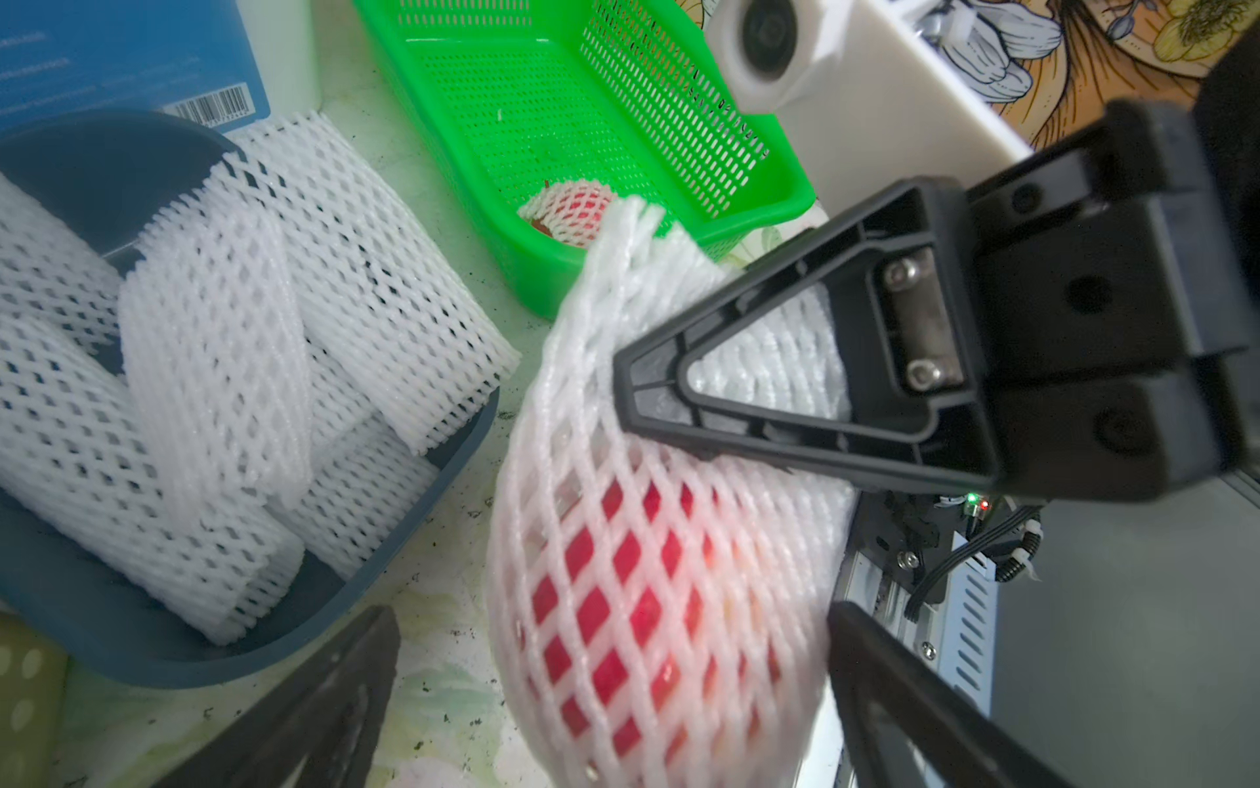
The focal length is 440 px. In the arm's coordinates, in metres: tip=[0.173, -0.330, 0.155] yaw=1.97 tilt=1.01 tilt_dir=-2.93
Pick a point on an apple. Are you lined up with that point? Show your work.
Apple: at (632, 655)
Where the gripper would land if lowered straight down: (617, 631)
Offset right in the picture ≈ -0.006 m (measured in the arm's xy plane; from this camera angle, the point appears right of the landing spot)
Offset up in the picture ≈ -0.004 m
Picture right, in the arm's axes = (cos(yaw), sin(yaw)) = (cos(1.97), sin(1.97)) = (-0.389, 0.921)
Picture up, in the arm's axes = (-sin(yaw), cos(yaw)) = (-0.921, -0.389)
Move = offset right × picture right + offset up × picture up = -0.006 × (-0.389, 0.921) + (-0.004) × (-0.921, -0.389) = (0.006, -0.004) m
Goal = tip + move = (0.173, -0.330) + (0.006, -0.004) = (0.179, -0.334) m
Distance to move = √(0.006² + (-0.004)²) = 0.007 m
Lined up (within 0.02 m)? 0.007 < 0.02, so yes
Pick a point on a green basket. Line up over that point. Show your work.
Green basket: at (492, 224)
Where the gripper would land if lowered straight down: (617, 631)
Offset right in the picture ≈ -0.044 m
Offset up in the picture ≈ 0.166 m
Picture right, in the arm's axes = (cos(yaw), sin(yaw)) = (cos(1.97), sin(1.97)) = (-0.389, 0.921)
Picture up, in the arm's axes = (-sin(yaw), cos(yaw)) = (-0.921, -0.389)
Move = offset right × picture right + offset up × picture up = -0.044 × (-0.389, 0.921) + 0.166 × (-0.921, -0.389) = (-0.136, -0.105) m
Goal = tip + move = (0.173, -0.330) + (-0.136, -0.105) = (0.037, -0.435) m
Distance to move = √((-0.136)² + (-0.105)²) = 0.172 m
Lined up before moving (within 0.02 m)? 0.172 ≥ 0.02, so no
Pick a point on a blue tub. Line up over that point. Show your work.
Blue tub: at (355, 588)
Where the gripper would land if lowered straight down: (617, 631)
Offset right in the picture ≈ -0.070 m
Offset up in the picture ≈ 0.014 m
Picture right, in the arm's axes = (cos(yaw), sin(yaw)) = (cos(1.97), sin(1.97)) = (-0.389, 0.921)
Picture up, in the arm's axes = (-sin(yaw), cos(yaw)) = (-0.921, -0.389)
Move = offset right × picture right + offset up × picture up = -0.070 × (-0.389, 0.921) + 0.014 × (-0.921, -0.389) = (0.014, -0.070) m
Goal = tip + move = (0.173, -0.330) + (0.014, -0.070) = (0.187, -0.400) m
Distance to move = √(0.014² + (-0.070)²) = 0.071 m
Lined up before moving (within 0.02 m)? 0.071 ≥ 0.02, so no
